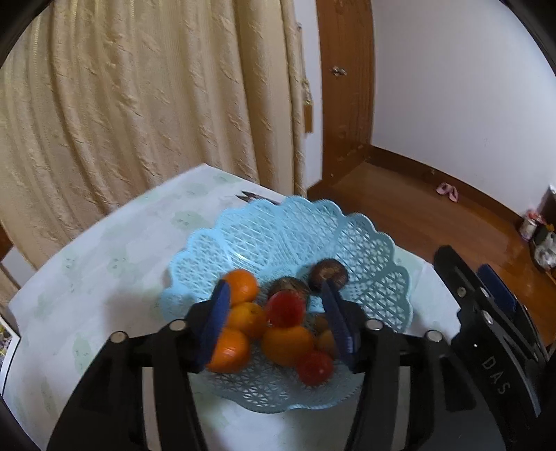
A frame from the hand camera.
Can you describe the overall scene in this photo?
A light blue basket holding round produce in orange, red and dark colours sits on a white surface, with black gripper parts in the foreground. Behind it are a patterned beige curtain, a pale wall, a brown door and a brown floor.

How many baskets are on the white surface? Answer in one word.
One

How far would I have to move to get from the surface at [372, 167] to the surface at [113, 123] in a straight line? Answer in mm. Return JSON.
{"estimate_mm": 2242}

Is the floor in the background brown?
Yes, it is brown.

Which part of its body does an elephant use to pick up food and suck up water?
An elephant uses its trunk.

